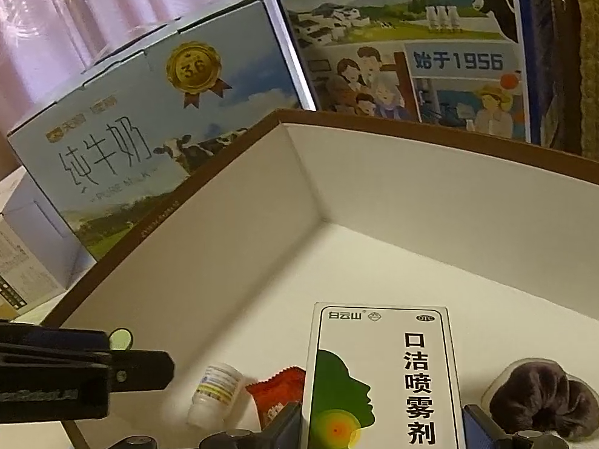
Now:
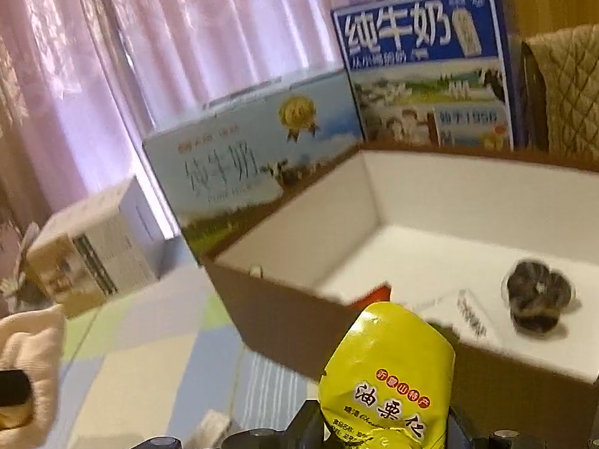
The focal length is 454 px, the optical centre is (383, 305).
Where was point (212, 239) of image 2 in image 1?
[111, 241]
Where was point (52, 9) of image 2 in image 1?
out of view
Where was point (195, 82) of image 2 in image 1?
[159, 11]
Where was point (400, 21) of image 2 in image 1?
out of view
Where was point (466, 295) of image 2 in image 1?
hidden
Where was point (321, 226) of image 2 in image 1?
[221, 246]
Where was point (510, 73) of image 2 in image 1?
out of view
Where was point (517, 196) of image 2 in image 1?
[527, 219]
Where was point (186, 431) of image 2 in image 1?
out of view
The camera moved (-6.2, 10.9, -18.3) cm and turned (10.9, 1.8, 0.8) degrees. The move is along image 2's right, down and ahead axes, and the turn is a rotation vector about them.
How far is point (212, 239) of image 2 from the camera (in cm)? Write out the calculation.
Same point in image 1: (111, 241)
Lens distortion: too large to triangulate
Estimated depth ≈ 59.8 cm
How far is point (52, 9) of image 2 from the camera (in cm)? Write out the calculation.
Same point in image 1: out of view, so can't triangulate
Estimated depth ≈ 98.0 cm
